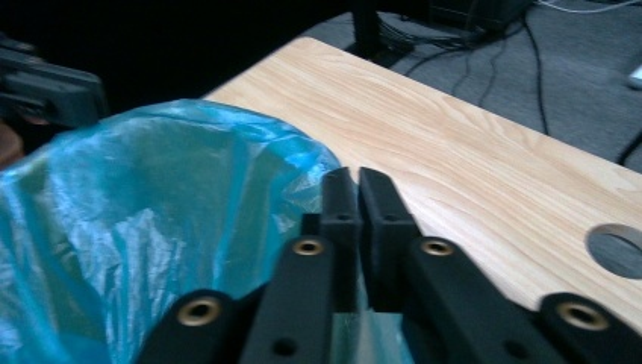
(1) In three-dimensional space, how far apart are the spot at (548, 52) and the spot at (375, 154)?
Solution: My estimate is 136.8 cm.
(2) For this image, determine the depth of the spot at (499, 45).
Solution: About 142.6 cm.
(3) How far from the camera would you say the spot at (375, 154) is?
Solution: I'd say 39.4 cm.
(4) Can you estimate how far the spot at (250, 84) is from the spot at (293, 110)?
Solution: Close to 12.3 cm.
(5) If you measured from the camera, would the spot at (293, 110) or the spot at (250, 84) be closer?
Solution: The spot at (293, 110) is closest.
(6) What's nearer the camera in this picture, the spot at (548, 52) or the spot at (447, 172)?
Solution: Should be the spot at (447, 172).
